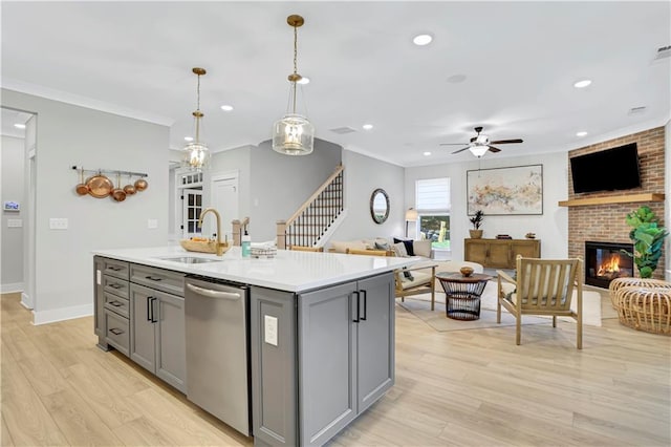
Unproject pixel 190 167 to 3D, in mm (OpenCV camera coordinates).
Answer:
(-1564, -604, 3725)

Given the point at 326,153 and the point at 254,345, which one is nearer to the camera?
the point at 254,345

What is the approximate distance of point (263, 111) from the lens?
4.93 meters

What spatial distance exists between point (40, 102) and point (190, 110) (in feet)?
5.41

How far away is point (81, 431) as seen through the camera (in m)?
2.01

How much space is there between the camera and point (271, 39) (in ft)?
9.71

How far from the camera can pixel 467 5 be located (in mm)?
2523

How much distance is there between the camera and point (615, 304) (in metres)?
4.15

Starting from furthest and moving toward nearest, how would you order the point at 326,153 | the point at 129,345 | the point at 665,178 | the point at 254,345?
the point at 326,153 → the point at 665,178 → the point at 129,345 → the point at 254,345

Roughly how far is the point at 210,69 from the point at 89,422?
3138 mm

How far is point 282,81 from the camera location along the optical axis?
384cm

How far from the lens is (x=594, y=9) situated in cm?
256

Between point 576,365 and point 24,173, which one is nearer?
point 576,365

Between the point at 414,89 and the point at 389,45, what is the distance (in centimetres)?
112

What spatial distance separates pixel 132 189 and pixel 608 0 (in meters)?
5.44

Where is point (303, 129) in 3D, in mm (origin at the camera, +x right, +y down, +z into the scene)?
(-272, -797, 2938)

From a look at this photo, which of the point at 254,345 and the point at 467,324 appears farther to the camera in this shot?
the point at 467,324

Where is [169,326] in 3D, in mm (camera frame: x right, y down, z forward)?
(-1135, 705, 2361)

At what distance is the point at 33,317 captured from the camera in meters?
4.26

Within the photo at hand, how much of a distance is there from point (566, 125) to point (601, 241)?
2.41 meters

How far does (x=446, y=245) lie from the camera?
8.77 metres

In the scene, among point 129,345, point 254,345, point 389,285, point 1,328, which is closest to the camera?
point 254,345

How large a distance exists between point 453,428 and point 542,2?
293cm
